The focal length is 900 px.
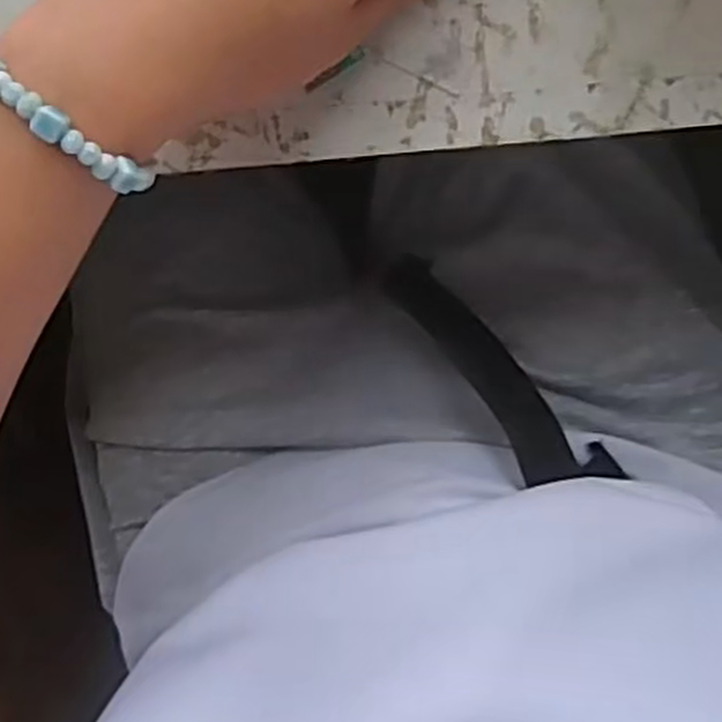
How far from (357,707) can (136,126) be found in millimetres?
216

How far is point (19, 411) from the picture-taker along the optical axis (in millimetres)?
605

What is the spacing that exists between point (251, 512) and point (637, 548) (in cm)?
17.8

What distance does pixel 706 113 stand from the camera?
0.313m

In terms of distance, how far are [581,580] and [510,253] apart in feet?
0.572

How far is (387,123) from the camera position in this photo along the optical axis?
0.999ft

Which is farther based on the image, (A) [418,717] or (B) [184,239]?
(B) [184,239]

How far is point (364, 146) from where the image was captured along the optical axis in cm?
30.6

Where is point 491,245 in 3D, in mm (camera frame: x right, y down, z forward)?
(66, -62, 469)

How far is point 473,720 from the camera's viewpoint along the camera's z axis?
32.4 centimetres

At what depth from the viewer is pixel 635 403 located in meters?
0.470

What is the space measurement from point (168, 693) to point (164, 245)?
0.774 ft

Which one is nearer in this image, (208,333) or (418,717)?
(418,717)

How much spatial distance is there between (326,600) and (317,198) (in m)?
0.277

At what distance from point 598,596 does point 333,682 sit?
0.324 feet

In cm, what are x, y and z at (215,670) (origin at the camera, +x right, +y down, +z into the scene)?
(-5.7, 11.3, 35.6)

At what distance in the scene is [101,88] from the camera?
0.735 feet

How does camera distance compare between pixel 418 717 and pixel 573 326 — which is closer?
pixel 418 717

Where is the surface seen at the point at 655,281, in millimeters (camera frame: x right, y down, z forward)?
(142, -43, 459)

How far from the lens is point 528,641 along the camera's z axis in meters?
0.342

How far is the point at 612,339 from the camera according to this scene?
0.460 m
